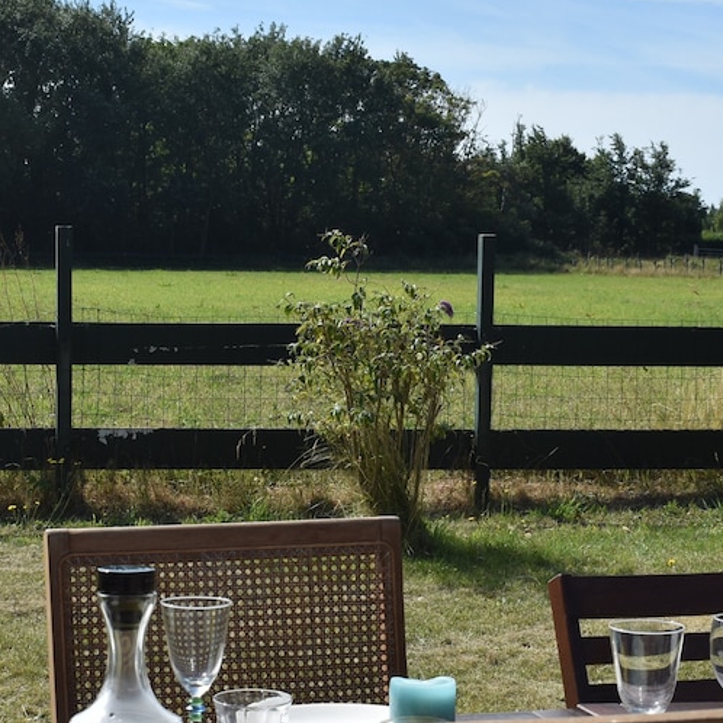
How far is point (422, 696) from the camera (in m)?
2.146
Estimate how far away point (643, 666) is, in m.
2.225
